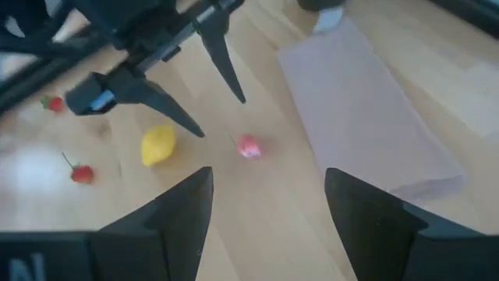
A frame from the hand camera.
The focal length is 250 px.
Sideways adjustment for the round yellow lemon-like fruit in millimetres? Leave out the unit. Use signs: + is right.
-125
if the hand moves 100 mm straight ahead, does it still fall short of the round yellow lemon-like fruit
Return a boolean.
true
